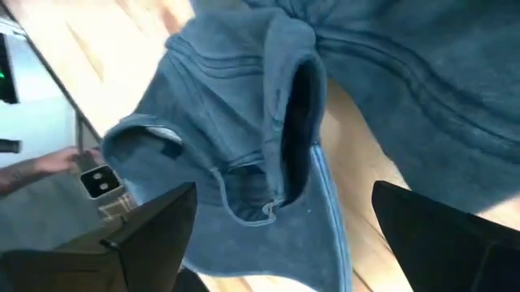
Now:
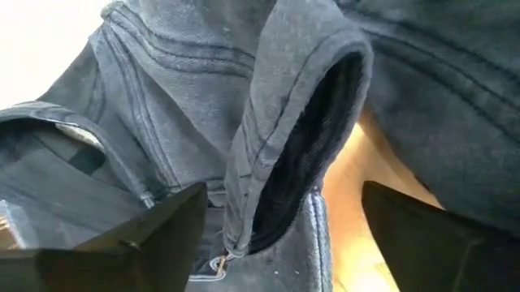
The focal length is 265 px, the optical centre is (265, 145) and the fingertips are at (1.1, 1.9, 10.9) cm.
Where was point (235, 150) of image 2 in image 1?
[264, 127]
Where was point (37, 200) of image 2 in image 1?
[148, 181]
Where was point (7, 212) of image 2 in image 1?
[131, 188]
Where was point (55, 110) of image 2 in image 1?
[147, 118]
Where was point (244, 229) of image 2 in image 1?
[278, 178]
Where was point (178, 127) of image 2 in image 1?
[228, 117]
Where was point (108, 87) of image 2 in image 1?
[177, 96]
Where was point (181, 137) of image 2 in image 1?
[232, 124]
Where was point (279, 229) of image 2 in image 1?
[302, 176]
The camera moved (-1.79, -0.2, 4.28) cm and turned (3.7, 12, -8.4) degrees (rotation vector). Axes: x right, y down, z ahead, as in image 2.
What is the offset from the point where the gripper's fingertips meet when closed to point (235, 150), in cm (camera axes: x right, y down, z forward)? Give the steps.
Same point in image 1: (264, 127)
Lens distortion: small
With the camera's turn undone = (264, 127) rotated by (-3.7, -12, 8.4) degrees = (209, 140)
Shift in x = 209 - 235 = -26 px
Pixels from centre = 209 - 265 = -56 px
Depth = (focal length · move right - pixels from centre · move ahead) / shift = (265 · (-1.79) - (-56) · 4.28) / (-26) = (-474.35 - (-239.68)) / (-26) = -234.67 / (-26) = 9.0 cm
Right of the camera = (x - centre x) · depth / focal length = (235 - 265) · 9.0 / 265 = -1.0 cm
Down from the camera = (y - centre y) · depth / focal length = (150 - 145) · 9.0 / 265 = 0.2 cm
Offset = (right, down, depth) - fingertips = (-1.0, 0.2, 9.0) - (1.1, 1.9, 10.9) = (-2.1, -1.7, -1.9) cm
Between the fingers? no
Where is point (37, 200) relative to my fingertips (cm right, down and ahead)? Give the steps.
Same point in image 1: (148, 181)
Lens distortion: small, but there's too little parallax to triangulate reliably
Depth ≈ 14.1 cm
Right of the camera ≈ -12.3 cm
Down from the camera ≈ 3.0 cm
Offset = (right, down, depth) - fingertips = (-12.3, 3.0, 14.1) - (1.1, 1.9, 10.9) = (-13.4, 1.1, 3.2) cm
Between the fingers? no
